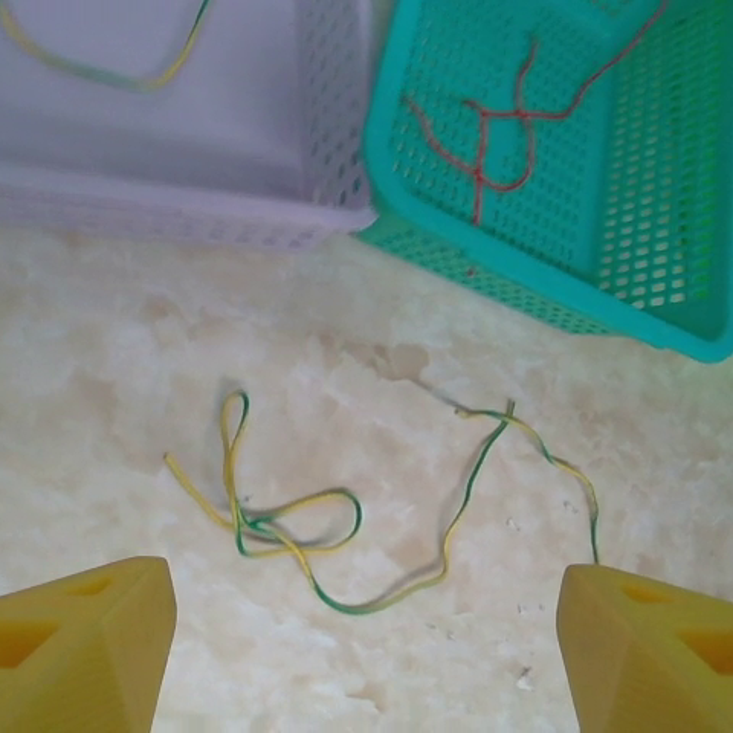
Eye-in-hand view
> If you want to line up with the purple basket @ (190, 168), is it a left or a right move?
Left
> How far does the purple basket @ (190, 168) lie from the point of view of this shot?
About 13.1 inches
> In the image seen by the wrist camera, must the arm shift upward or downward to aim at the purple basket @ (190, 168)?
Up
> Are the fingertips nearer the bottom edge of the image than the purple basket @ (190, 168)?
Yes
